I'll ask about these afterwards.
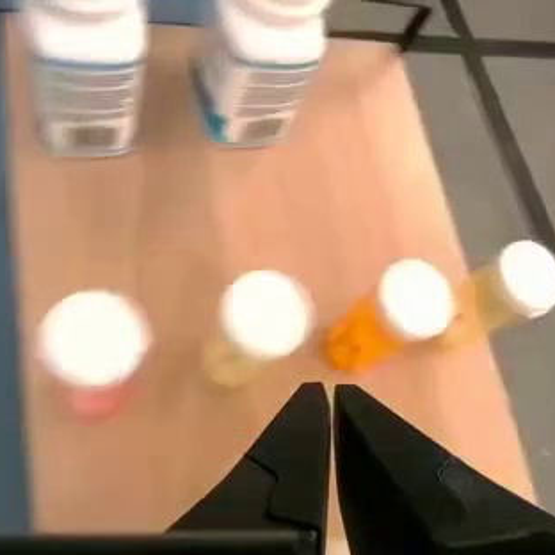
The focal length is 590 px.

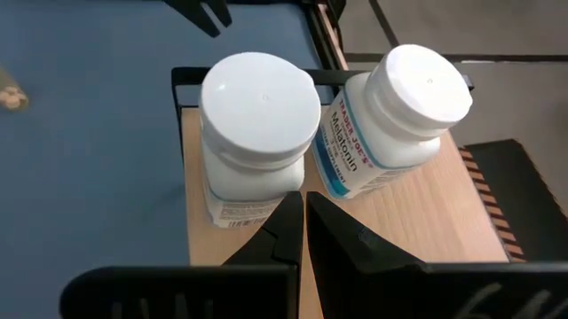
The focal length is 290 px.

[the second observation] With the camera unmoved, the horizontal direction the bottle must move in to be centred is left.
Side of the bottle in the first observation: left.
